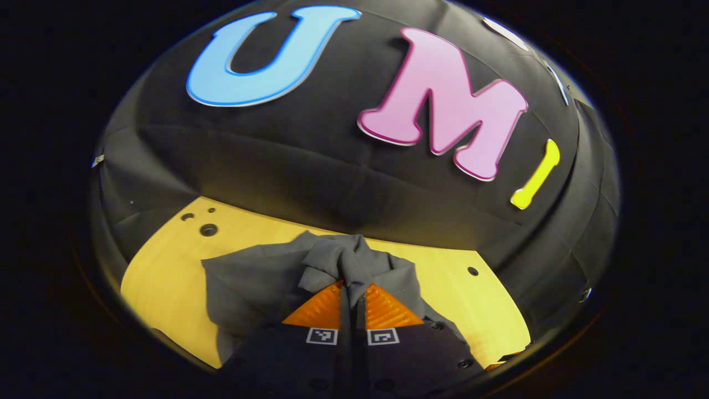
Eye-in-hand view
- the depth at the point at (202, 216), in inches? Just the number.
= 15
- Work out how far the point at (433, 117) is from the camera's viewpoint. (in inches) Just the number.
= 10
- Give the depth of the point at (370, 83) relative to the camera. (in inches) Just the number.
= 9
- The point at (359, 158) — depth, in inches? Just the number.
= 13
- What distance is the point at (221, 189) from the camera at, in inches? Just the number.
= 14
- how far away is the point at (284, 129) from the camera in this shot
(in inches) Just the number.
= 11
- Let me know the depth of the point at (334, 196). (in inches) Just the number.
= 15
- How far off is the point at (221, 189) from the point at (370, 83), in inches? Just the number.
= 17
